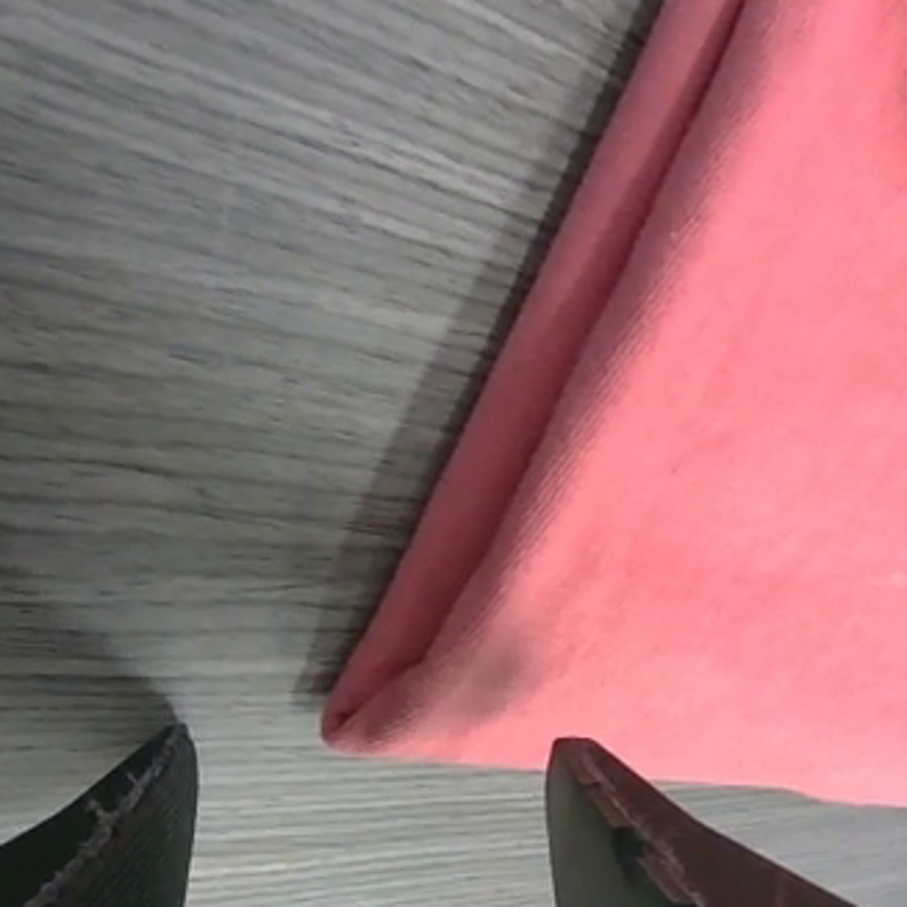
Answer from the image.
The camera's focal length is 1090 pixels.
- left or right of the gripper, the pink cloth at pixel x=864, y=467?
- right
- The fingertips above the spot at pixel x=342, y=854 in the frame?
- yes
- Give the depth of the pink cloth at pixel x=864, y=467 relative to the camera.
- 0.18 meters
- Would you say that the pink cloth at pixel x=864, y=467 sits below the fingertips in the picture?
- no
